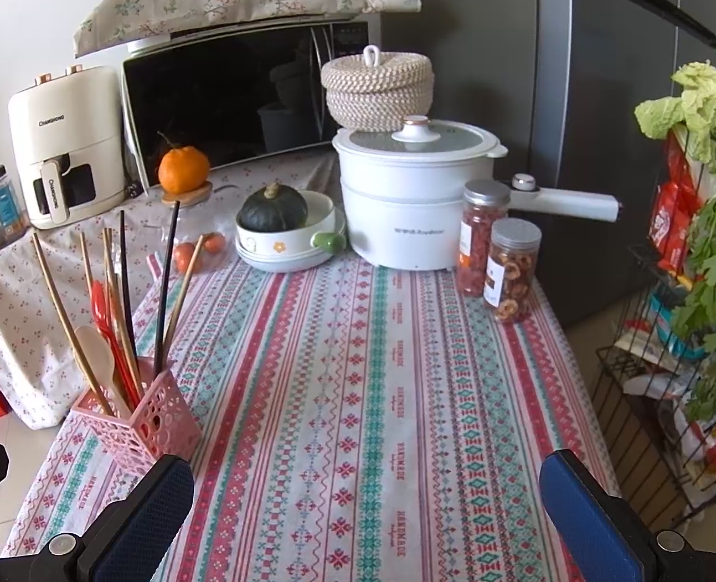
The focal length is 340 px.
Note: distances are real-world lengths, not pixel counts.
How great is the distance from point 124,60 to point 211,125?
0.21 m

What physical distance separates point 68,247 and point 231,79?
0.45 meters

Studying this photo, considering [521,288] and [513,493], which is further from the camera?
[521,288]

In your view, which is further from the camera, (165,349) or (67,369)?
(67,369)

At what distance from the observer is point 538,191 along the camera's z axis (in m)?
0.56

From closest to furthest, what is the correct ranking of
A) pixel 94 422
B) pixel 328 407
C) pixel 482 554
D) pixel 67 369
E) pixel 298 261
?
pixel 482 554, pixel 94 422, pixel 328 407, pixel 298 261, pixel 67 369

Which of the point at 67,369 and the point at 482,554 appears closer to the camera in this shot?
the point at 482,554

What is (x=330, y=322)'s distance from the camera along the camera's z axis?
517 mm

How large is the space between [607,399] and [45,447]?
3.785 feet

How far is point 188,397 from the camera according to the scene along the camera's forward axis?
0.42m

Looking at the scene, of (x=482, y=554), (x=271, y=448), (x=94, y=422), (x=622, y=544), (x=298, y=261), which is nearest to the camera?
(x=622, y=544)

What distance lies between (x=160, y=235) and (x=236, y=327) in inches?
14.60

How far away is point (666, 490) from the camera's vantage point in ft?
1.28

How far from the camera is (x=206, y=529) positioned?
29.0 centimetres

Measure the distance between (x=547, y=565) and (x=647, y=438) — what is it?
342 mm

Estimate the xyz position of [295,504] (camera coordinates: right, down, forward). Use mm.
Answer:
(-55, 182, 313)

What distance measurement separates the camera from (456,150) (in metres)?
0.51

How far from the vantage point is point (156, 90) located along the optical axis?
0.58 meters

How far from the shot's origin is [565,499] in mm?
86

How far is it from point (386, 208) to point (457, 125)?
216 millimetres

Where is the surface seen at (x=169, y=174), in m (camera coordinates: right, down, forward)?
(-0.289, -0.183, 0.564)

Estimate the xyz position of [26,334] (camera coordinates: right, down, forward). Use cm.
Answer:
(-69.7, 6.9, 64.4)

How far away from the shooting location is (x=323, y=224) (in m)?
0.59
